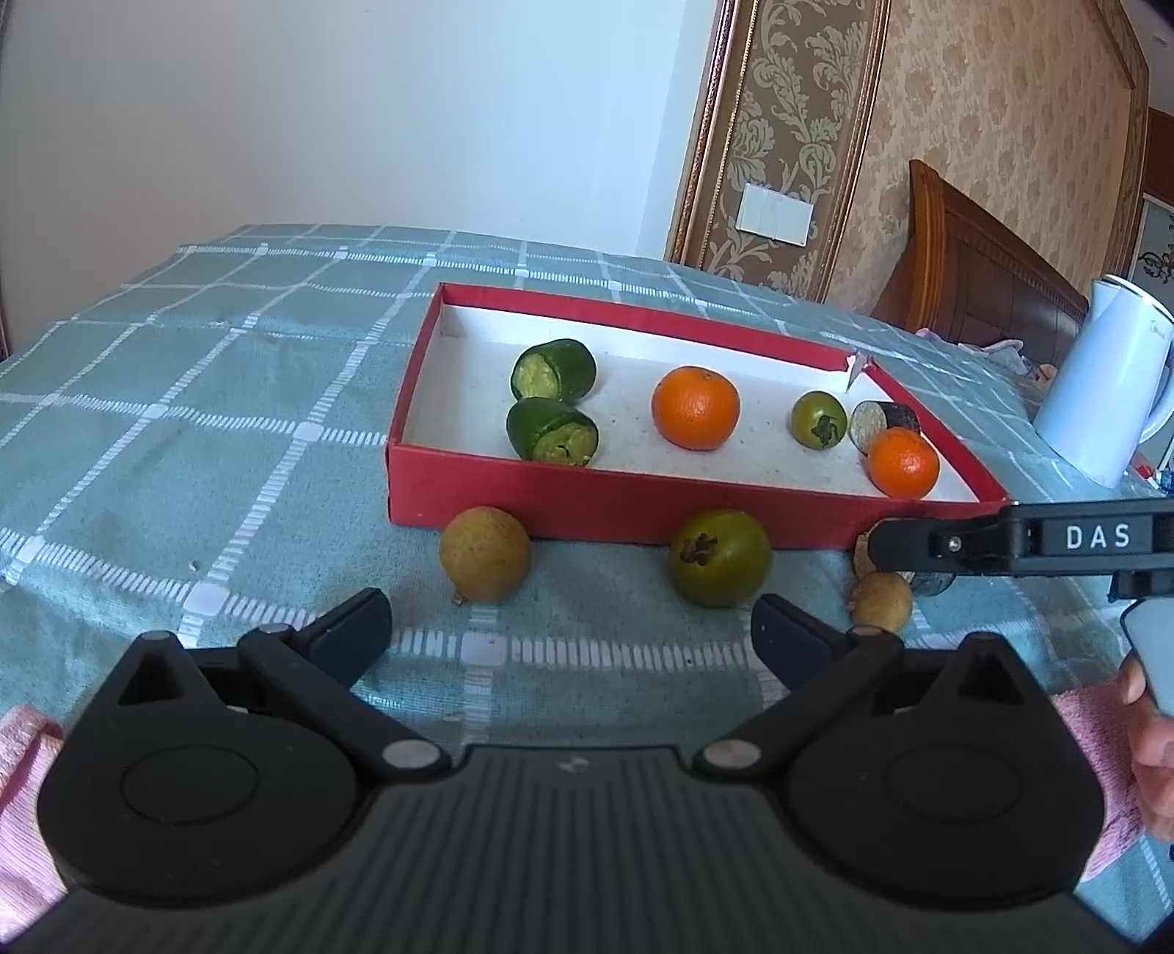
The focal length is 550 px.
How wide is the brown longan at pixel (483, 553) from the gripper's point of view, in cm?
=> 2.7 cm
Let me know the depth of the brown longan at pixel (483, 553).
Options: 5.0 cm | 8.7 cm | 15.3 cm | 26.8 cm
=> 15.3 cm
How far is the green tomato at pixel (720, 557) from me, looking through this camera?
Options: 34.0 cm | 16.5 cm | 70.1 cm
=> 16.5 cm
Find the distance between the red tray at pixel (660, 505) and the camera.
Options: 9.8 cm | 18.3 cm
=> 18.3 cm
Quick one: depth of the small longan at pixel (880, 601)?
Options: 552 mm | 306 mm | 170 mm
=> 170 mm
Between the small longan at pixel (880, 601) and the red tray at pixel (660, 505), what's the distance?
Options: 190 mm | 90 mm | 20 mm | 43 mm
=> 90 mm
